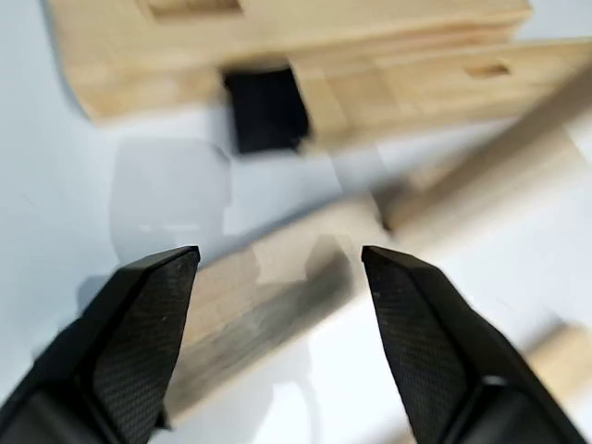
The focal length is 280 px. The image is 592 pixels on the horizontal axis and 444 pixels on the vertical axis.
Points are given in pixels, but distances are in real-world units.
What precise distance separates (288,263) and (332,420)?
0.203 ft

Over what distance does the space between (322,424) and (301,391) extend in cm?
1.4

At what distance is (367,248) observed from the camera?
97mm

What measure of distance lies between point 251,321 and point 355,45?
13.6cm

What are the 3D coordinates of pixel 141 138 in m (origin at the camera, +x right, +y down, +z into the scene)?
(-0.063, -0.044, 0.123)

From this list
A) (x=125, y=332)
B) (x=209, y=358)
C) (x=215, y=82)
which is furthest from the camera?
(x=215, y=82)

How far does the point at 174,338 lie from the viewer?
84mm

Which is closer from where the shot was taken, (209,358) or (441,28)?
(209,358)

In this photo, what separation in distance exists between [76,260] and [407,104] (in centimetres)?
15.8

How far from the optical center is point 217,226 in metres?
0.12

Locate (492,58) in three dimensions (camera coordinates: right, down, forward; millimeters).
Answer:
(109, -96, 149)

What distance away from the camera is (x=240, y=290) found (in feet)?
0.36

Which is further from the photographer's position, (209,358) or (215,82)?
(215,82)

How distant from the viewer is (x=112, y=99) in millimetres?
119

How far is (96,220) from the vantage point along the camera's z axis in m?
0.11

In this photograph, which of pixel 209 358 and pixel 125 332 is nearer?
pixel 125 332

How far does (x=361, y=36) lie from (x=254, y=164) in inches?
3.12

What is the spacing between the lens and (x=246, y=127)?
0.12 m

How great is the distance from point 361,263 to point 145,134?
109mm

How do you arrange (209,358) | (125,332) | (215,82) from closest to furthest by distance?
1. (125,332)
2. (209,358)
3. (215,82)

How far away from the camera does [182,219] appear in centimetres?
11.6

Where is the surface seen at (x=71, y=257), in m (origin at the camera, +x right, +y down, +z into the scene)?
(-0.080, 0.007, 0.105)

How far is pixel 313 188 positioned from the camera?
130 millimetres
